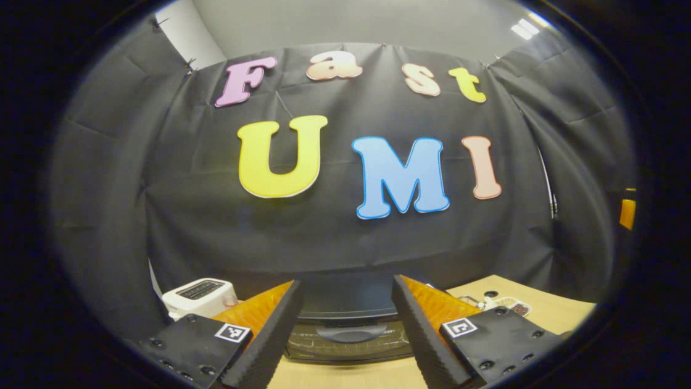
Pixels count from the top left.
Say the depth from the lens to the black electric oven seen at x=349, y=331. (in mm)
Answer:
256 millimeters, roughly.
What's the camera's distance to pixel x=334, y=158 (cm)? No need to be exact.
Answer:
Roughly 68 centimeters from the viewpoint.
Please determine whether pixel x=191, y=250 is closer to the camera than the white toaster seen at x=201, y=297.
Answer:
nope
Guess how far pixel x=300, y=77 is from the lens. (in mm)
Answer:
It's roughly 782 millimeters from the lens.
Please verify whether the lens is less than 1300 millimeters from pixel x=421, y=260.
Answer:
yep
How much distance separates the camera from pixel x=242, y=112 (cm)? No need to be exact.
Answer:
The camera is 72 centimeters from pixel x=242, y=112.
